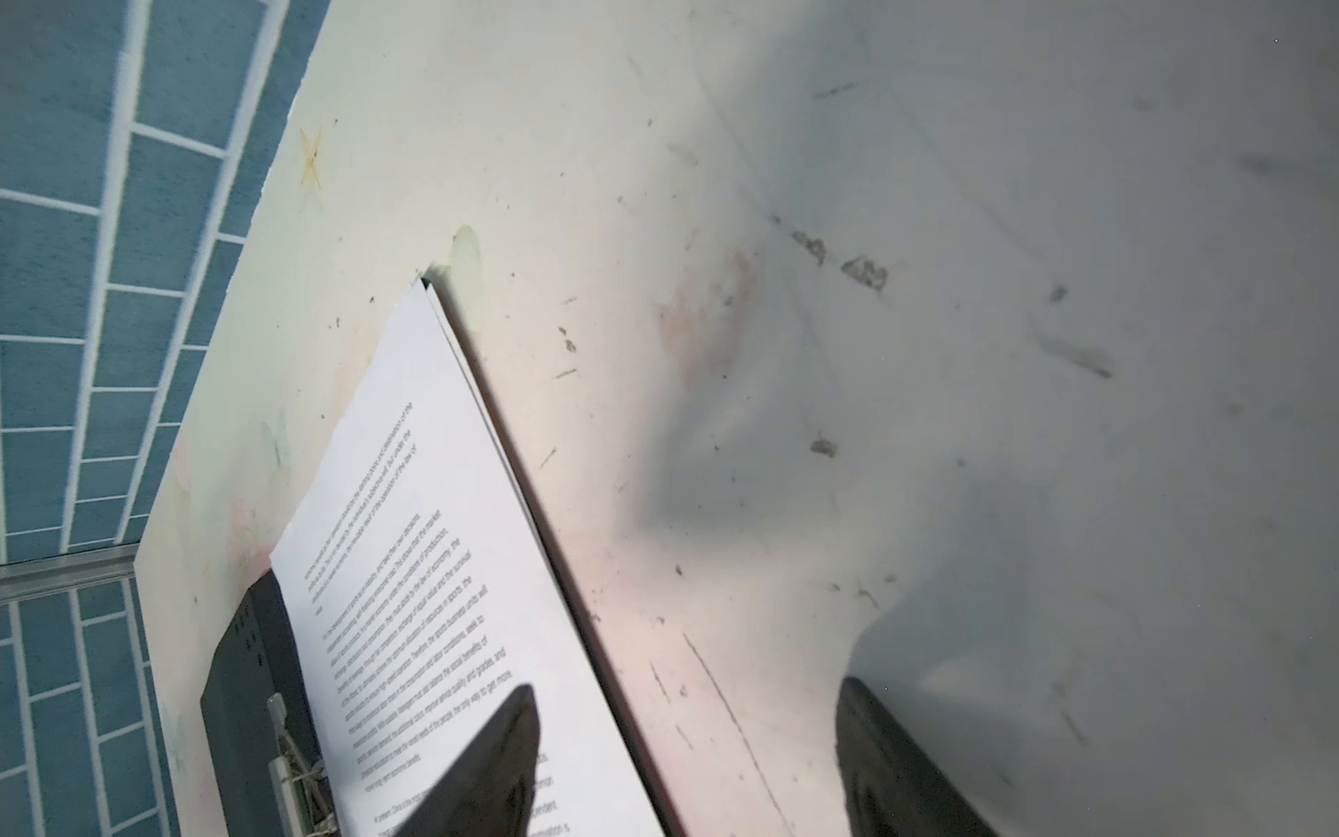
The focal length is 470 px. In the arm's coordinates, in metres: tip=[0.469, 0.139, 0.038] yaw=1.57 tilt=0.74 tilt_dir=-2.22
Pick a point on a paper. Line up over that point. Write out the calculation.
Paper: pixel (429, 617)
Going straight down, the gripper lands at: (724, 660)
Error right in the picture ≈ -0.128 m
Error up in the picture ≈ -0.019 m (as if seen from straight overhead; perspective puts the point's pixel above the landing spot)
Picture right, in the arm's axes = (cos(yaw), sin(yaw)) = (cos(1.57), sin(1.57)) = (0.001, 1.000)
Picture up, in the arm's axes = (-sin(yaw), cos(yaw)) = (-1.000, 0.001)
Move = error right × picture right + error up × picture up = -0.128 × (0.001, 1.000) + (-0.019) × (-1.000, 0.001) = (0.019, -0.128) m
New position = tip + move = (0.469, 0.139) + (0.019, -0.128) = (0.488, 0.011) m
Length of the move = √(0.019² + (-0.128)²) = 0.129 m
Already lined up (within 0.02 m)? 0.129 ≥ 0.02, so no
